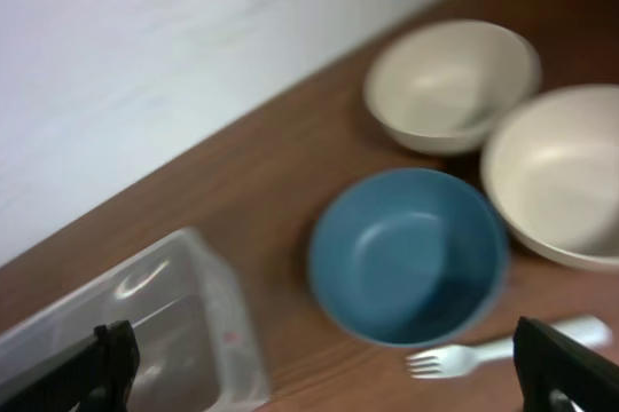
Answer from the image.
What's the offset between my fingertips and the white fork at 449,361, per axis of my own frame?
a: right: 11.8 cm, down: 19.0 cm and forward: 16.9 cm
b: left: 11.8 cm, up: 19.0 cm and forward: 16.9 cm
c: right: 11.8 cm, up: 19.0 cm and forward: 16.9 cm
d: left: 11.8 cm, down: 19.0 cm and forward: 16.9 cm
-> a
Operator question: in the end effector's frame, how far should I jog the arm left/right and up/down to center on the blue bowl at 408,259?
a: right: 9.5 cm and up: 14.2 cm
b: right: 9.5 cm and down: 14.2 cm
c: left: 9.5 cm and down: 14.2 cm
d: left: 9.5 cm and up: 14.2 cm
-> b
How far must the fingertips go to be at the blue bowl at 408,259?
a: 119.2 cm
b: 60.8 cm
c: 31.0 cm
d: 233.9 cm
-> c
